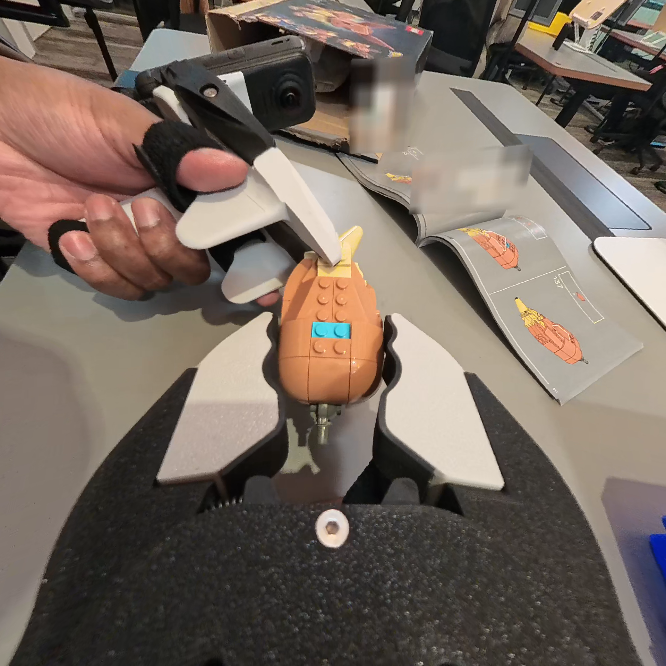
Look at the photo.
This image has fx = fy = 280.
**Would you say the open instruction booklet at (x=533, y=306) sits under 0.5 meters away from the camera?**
yes

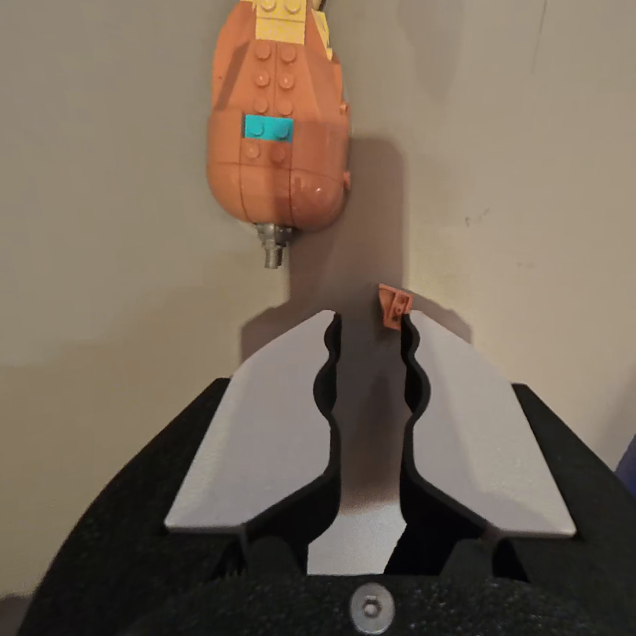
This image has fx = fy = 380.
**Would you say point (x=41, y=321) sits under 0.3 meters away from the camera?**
yes

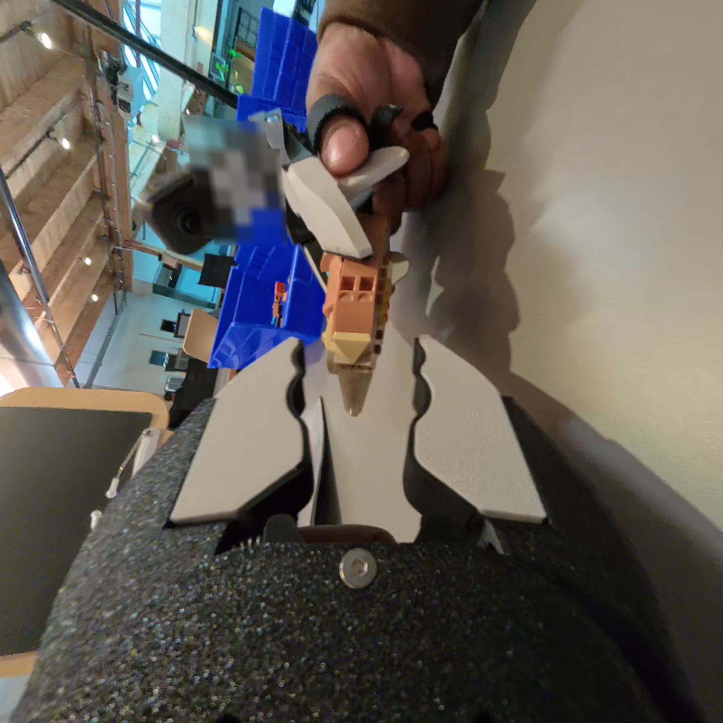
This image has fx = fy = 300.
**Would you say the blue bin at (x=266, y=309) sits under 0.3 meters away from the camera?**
no

